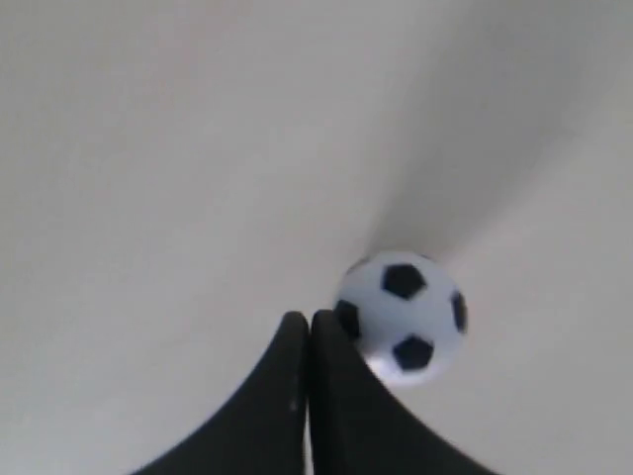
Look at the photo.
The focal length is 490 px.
Prompt: The gripper must shift which way to line up with the soccer ball seen at [399, 306], left or right?
Response: right

Prompt: Based on the hand-eye camera, up or down to aim at the soccer ball seen at [399, 306]?
Response: up

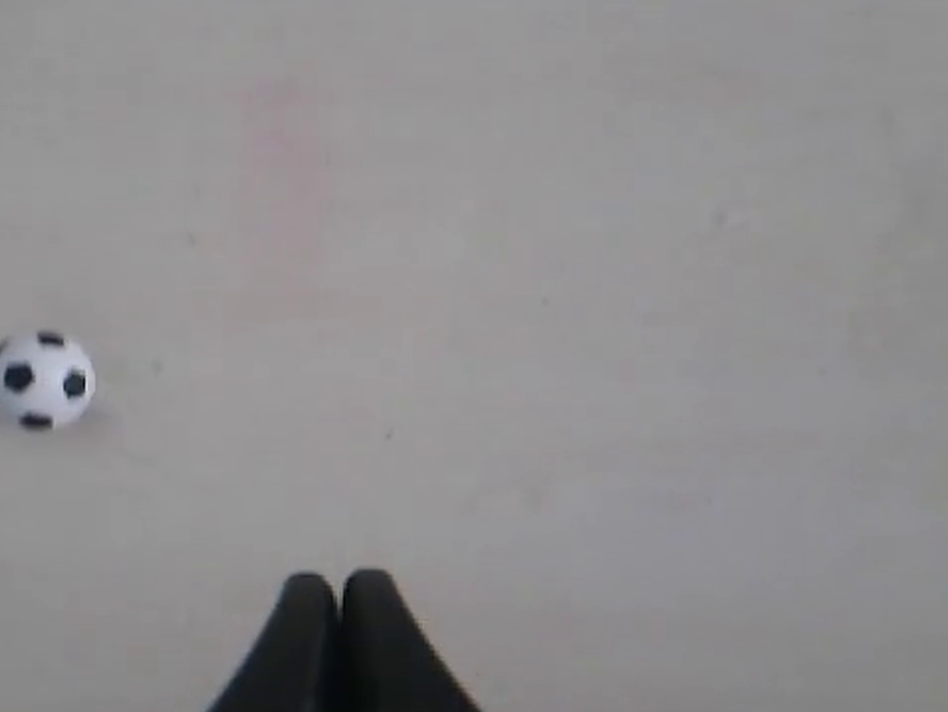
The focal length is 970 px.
Prompt: The gripper must shift which way to line up with the soccer ball seen at [38, 377], left or right?
Response: left

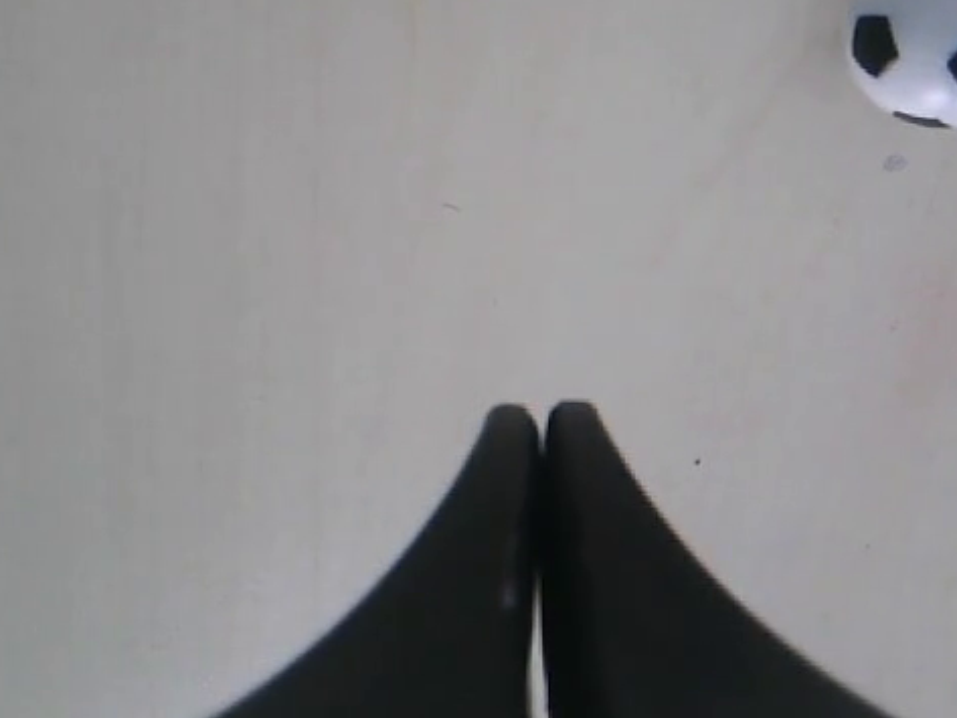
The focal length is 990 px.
Prompt: The gripper must shift which way to line up with the soccer ball seen at [955, 11], left or right?
Response: right

